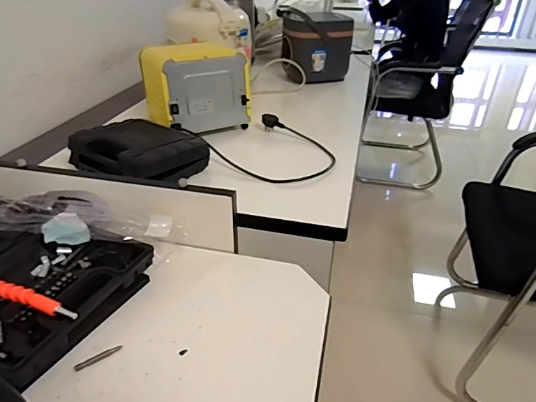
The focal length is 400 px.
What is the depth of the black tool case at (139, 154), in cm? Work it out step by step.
Opposite edges: (67, 139), (210, 157)
Real size ≈ 25.9 cm
Size in pixels = sqrt((210 - 67)^2 + (157 - 139)^2) = 144 px
Depth = focal length * real size / size in pixels = 400 * 25.9 / 144 = 71.9 cm
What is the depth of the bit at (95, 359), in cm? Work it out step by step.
Opposite edges: (74, 369), (122, 345)
Real size ≈ 5.6 cm
Size in pixels = sqrt((122 - 74)^2 + (369 - 345)^2) = 54 px
Depth = focal length * real size / size in pixels = 400 * 5.6 / 54 = 41.5 cm
